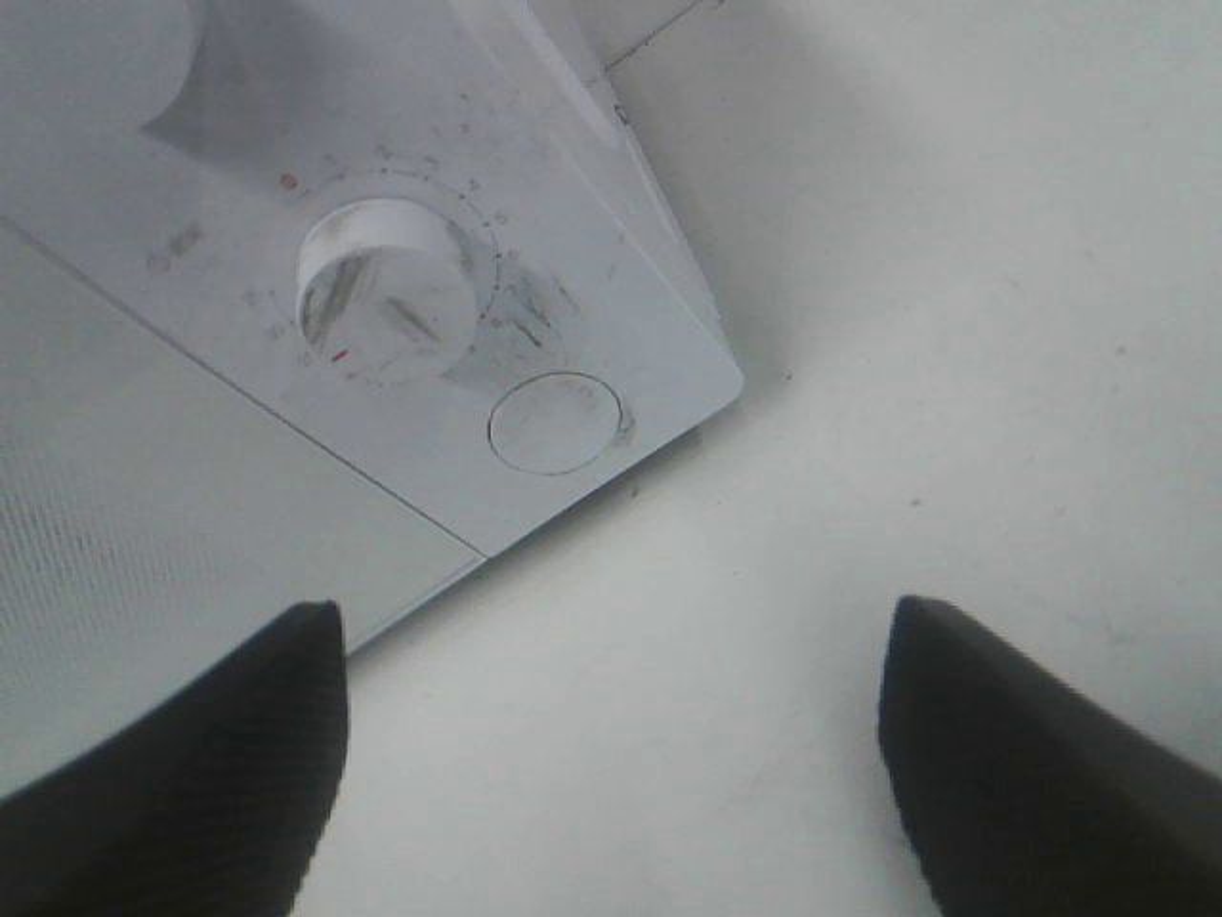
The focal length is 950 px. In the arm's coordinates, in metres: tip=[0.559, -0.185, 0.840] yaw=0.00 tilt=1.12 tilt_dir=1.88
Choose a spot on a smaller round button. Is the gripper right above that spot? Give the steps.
Smaller round button: at (554, 425)
Going straight down, the gripper lands at: (888, 854)
Error right in the picture ≈ -0.055 m
Error up in the picture ≈ 0.104 m
Picture right, in the arm's axes = (cos(yaw), sin(yaw)) = (cos(0.00), sin(0.00)) = (1.000, 0.000)
Picture up, in the arm's axes = (-sin(yaw), cos(yaw)) = (0.000, 1.000)
Move = error right × picture right + error up × picture up = -0.055 × (1.000, 0.000) + 0.104 × (0.000, 1.000) = (-0.055, 0.104) m
Target = tip + move = (0.559, -0.185) + (-0.055, 0.104) = (0.504, -0.081) m
Distance to move = √((-0.055)² + 0.104²) = 0.118 m
Lined up (within 0.02 m)? 0.118 ≥ 0.02, so no
